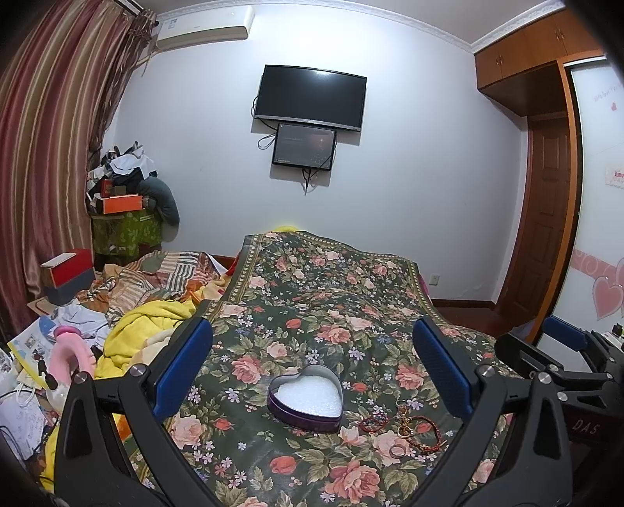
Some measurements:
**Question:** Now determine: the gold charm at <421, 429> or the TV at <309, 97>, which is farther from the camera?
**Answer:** the TV

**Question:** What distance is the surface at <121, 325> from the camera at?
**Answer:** 37.6 cm

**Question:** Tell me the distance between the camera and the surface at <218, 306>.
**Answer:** 47.4 cm

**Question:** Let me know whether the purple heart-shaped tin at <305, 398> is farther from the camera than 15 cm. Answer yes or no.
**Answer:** yes

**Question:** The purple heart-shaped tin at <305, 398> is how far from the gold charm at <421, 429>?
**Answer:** 16.8 cm

